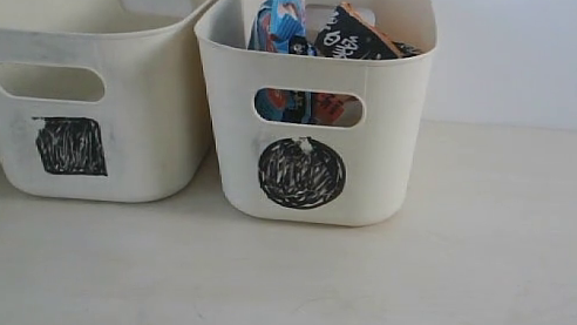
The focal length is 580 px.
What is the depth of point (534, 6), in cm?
58.1
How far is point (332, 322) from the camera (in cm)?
38.6
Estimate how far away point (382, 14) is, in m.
0.586
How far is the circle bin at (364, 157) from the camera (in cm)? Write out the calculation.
Real span ~ 15.7 cm
Edges: (210, 105), (422, 105)
Apparent span = 422 - 210 = 212 px
Depth = focal length * real span / apparent span = 580 * 15.7 / 212 = 43.0 cm
